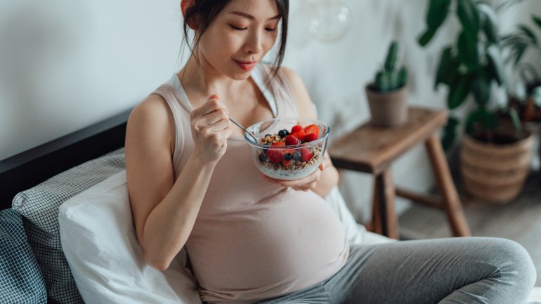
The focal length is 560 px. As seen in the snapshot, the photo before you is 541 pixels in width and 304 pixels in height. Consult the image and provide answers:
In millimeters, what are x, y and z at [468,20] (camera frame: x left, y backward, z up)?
(-796, -2234, 531)

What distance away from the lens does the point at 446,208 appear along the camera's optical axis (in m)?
2.23

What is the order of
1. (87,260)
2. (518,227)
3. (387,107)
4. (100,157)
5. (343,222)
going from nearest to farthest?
1. (87,260)
2. (100,157)
3. (343,222)
4. (387,107)
5. (518,227)

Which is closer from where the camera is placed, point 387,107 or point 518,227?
point 387,107

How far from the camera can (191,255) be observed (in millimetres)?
1280

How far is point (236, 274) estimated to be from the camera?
4.02ft

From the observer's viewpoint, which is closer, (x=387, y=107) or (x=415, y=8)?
(x=387, y=107)

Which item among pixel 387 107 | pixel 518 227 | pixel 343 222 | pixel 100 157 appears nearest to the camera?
pixel 100 157

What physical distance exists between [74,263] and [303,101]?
0.67m

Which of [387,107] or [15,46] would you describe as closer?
[15,46]

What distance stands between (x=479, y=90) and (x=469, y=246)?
1319mm

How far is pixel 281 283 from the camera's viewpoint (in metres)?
1.22

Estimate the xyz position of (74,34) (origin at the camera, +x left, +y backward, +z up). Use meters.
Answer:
(0.47, -1.33, 0.28)

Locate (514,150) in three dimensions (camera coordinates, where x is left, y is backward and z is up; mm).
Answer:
(-1092, -2484, 6)

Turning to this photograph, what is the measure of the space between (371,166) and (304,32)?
54cm

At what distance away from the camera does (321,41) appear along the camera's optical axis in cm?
201

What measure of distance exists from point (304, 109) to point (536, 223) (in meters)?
1.53

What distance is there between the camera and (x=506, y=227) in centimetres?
243

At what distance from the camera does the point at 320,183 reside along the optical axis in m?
1.44

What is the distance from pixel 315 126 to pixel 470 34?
1.36 metres

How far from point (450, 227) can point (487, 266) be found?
1.29 meters

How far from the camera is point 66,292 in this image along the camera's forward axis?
1.18 metres

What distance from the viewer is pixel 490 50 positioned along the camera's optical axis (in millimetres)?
2357
